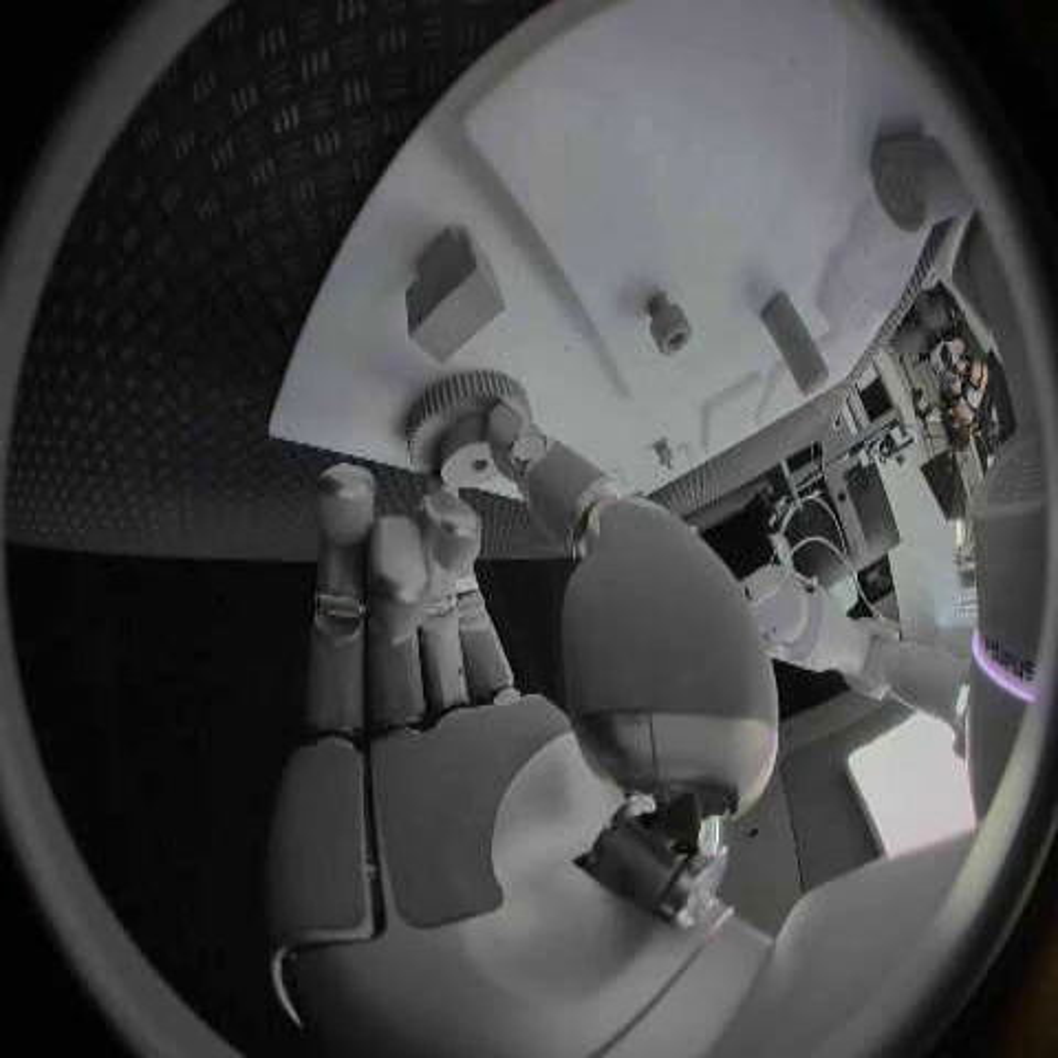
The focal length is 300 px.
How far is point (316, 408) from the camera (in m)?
0.098
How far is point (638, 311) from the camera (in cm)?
9.1
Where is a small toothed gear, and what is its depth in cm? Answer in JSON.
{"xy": [450, 417], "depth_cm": 11.9}
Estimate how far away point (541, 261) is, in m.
0.079
